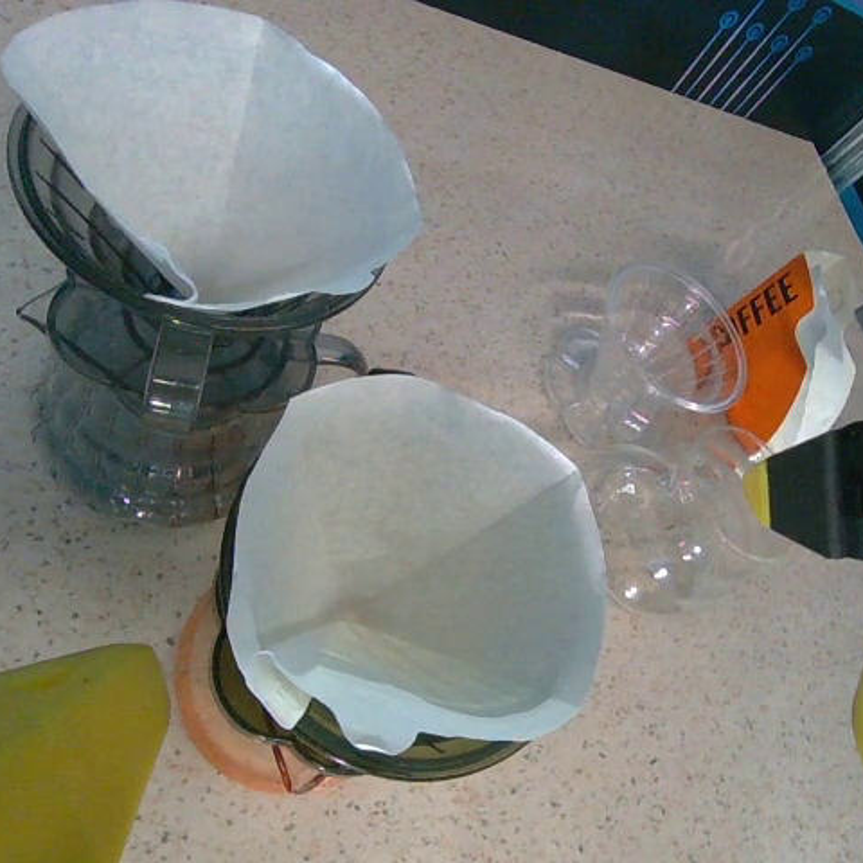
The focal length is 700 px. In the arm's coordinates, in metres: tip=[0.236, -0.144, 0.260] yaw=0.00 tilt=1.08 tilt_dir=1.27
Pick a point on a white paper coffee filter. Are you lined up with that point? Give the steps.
White paper coffee filter: at (419, 583)
Spot straight below the gripper: (349, 739)
Error right in the image ≈ 0.038 m
Error up in the image ≈ 0.058 m
Image right, in the arm's axes = (cos(yaw), sin(yaw)) = (cos(0.00), sin(0.00)) = (1.000, 0.000)
Image up, in the arm's axes = (-sin(yaw), cos(yaw)) = (0.000, 1.000)
Move = error right * image right + error up * image up = 0.038 * (1.000, 0.000) + 0.058 * (0.000, 1.000) = (0.038, 0.058) m
Target = tip + move = (0.236, -0.144) + (0.038, 0.058) = (0.274, -0.086) m
Distance to move = sqrt(0.038^2 + 0.058^2) = 0.069 m
Lined up (within 0.02 m)? 0.069 >= 0.02, so no
